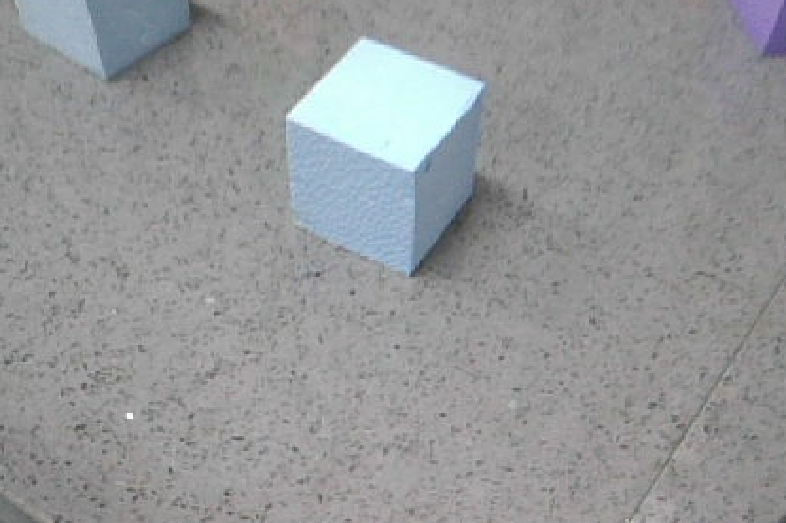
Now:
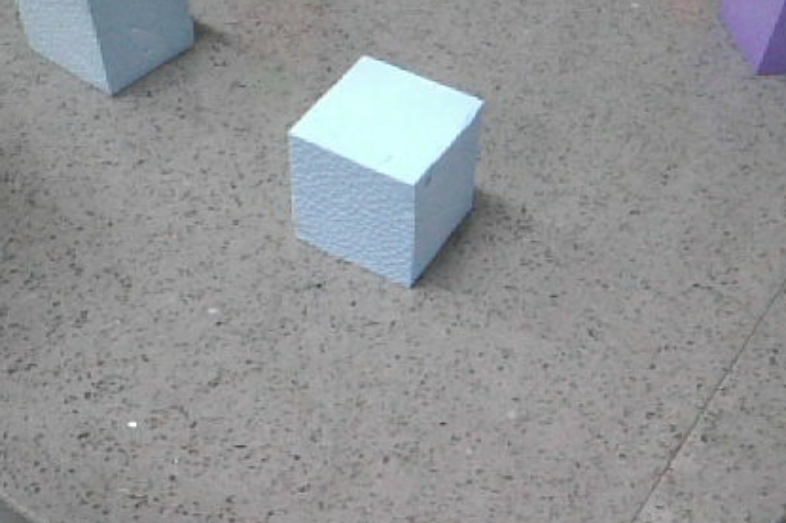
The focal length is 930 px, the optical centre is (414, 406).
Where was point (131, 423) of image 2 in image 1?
[128, 415]
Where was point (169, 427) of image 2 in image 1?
[166, 418]
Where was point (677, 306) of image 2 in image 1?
[680, 293]
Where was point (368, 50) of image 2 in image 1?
[367, 31]
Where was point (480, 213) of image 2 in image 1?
[480, 199]
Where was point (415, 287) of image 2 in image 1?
[415, 275]
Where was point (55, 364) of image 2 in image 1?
[52, 355]
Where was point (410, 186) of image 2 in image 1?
[409, 172]
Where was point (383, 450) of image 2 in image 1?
[383, 441]
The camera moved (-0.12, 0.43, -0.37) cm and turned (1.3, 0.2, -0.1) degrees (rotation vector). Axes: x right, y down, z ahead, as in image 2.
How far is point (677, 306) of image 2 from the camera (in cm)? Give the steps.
Same point in image 1: (680, 293)
Lens distortion: small
Without the rotation = (680, 293) rotated by (-1.3, -0.2, 0.1) degrees = (676, 315)
Disparity in y = 315 - 306 = 9 px, too small to triangulate
Depth ≈ 41.3 cm
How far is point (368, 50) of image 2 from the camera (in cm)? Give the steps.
Same point in image 1: (367, 31)
Lens distortion: small
Without the rotation = (367, 31) rotated by (-1.3, -0.2, 0.1) degrees = (365, 55)
Disparity in y = 55 - 50 = 5 px, too small to triangulate
Depth ≈ 50.8 cm
